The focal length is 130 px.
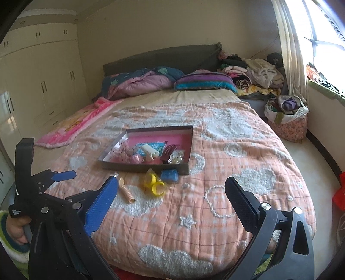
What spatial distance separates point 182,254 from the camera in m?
0.182

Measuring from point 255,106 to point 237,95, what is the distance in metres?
0.291

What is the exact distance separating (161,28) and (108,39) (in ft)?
3.627

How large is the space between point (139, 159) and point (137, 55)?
2316 mm

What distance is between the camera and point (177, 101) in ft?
3.156

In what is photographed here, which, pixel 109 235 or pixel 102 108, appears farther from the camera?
pixel 102 108

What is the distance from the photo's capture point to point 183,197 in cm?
28.8

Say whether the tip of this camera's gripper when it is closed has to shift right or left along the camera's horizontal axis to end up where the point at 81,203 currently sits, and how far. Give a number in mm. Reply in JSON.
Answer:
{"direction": "left", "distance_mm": 64}

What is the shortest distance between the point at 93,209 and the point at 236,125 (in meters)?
0.586

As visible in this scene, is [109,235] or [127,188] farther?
[127,188]

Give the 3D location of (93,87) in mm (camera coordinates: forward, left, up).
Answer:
(2451, 1759, 1215)

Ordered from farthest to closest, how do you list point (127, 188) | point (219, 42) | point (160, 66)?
point (219, 42)
point (160, 66)
point (127, 188)

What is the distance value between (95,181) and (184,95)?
987 millimetres

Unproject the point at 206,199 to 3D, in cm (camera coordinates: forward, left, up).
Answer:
(27.4, -7.8, -13.3)

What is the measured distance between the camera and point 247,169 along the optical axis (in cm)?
31.8

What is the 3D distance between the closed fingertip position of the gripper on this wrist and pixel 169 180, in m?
0.201

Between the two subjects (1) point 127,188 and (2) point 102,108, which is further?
(2) point 102,108

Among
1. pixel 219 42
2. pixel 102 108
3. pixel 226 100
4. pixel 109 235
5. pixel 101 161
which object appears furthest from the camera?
pixel 219 42

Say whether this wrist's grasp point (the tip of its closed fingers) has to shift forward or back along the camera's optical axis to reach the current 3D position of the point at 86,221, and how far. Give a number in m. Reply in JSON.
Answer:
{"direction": "back", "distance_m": 0.073}

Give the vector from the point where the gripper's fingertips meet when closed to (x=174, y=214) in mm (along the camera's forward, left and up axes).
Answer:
(128, -5, -122)

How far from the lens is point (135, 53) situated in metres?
2.025

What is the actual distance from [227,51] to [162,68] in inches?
51.10

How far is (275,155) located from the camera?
12.91 inches

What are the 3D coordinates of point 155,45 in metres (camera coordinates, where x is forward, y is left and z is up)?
(1.906, 0.290, 1.727)

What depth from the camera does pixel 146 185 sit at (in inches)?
12.63

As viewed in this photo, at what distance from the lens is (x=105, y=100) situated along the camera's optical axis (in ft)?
4.465

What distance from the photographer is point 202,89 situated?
124.7cm
